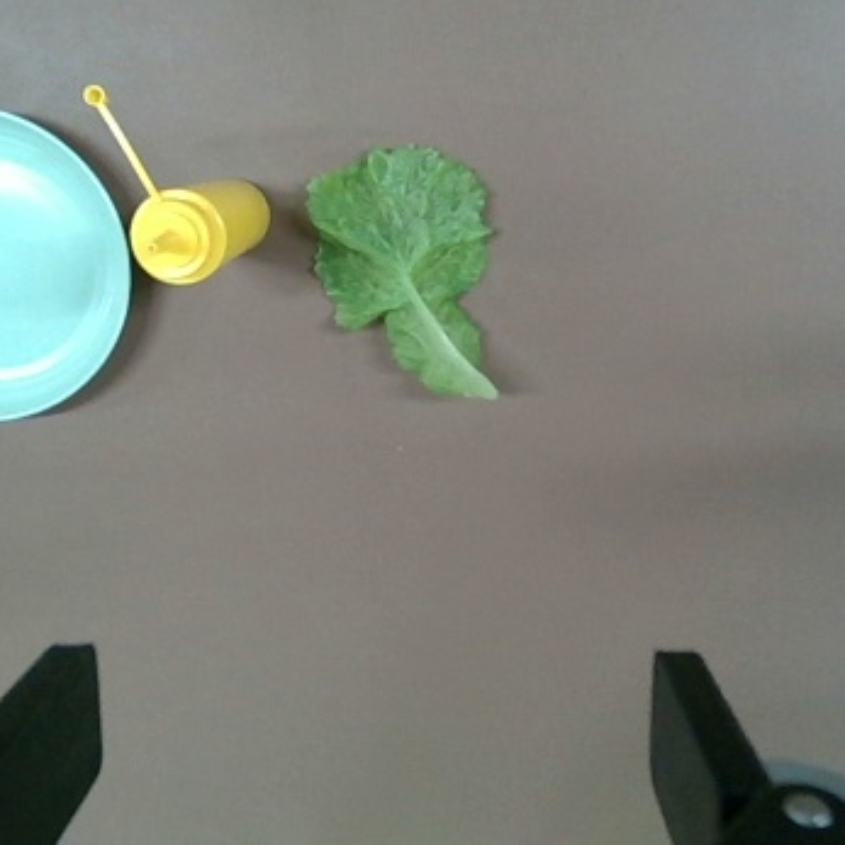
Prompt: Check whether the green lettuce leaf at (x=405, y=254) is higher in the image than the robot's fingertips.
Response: yes

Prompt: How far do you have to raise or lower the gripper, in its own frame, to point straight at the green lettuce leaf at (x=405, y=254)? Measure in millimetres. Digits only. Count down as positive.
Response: -57

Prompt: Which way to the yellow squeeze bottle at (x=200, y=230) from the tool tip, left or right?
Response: left

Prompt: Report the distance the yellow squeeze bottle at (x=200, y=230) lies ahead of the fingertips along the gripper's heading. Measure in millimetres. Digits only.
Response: 306

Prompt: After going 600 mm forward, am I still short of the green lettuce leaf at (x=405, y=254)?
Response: no

